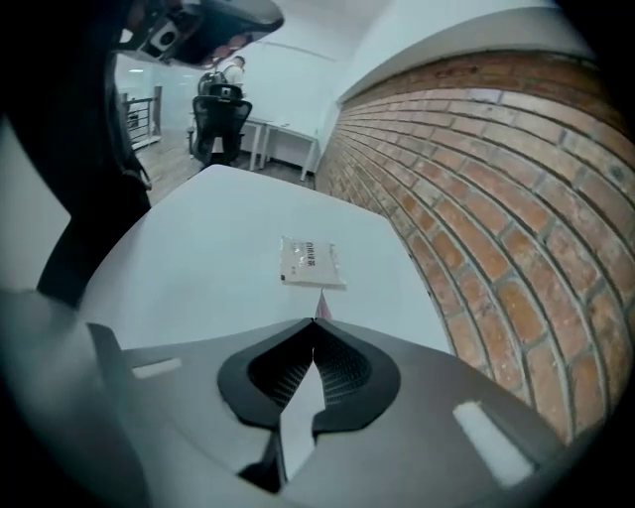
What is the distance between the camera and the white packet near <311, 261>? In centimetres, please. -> 22.5 centimetres
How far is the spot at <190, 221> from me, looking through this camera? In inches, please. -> 7.7 inches
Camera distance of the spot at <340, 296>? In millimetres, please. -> 211 millimetres
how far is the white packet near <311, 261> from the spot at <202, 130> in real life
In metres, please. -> 1.617 metres
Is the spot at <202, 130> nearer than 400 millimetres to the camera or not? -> No
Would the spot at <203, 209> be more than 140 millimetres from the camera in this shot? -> Yes
